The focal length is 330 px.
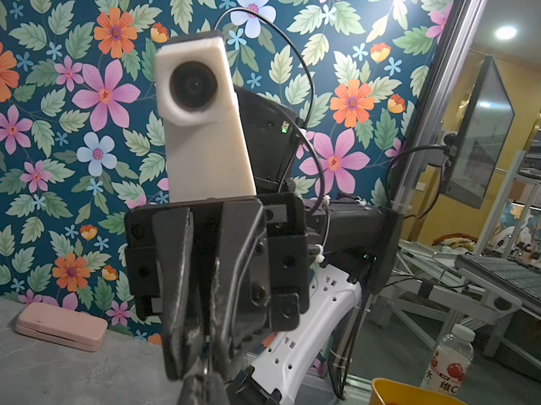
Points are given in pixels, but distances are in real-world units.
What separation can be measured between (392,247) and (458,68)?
0.414 meters

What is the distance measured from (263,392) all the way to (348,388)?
1.475 feet

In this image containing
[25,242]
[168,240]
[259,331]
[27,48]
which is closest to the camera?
[168,240]

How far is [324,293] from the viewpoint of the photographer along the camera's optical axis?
48.1cm

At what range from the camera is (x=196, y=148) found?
0.167m

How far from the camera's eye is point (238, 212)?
0.158 meters

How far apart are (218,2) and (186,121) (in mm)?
590

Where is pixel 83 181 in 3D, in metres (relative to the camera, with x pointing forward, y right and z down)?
(0.653, -0.415, -0.045)

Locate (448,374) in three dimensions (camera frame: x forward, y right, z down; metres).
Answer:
(0.832, 0.391, 0.367)

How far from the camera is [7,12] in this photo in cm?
57.3

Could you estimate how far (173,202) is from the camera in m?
0.174

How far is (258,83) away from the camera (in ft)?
2.231

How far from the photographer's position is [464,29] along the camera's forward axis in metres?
0.705

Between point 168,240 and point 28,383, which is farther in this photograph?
point 28,383

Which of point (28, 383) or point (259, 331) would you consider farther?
point (28, 383)

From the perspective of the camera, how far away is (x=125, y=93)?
2.091 feet

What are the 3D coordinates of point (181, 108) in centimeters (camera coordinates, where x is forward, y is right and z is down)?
(15.2, -4.4, -4.3)

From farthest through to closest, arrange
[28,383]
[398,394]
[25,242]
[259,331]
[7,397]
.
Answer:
[398,394] → [25,242] → [28,383] → [7,397] → [259,331]

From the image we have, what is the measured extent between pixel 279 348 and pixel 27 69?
0.697m

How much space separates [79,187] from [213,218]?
0.633 m

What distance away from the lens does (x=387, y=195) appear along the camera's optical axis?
2.278 feet

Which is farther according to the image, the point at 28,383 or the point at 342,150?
the point at 342,150

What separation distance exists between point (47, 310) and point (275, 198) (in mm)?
628
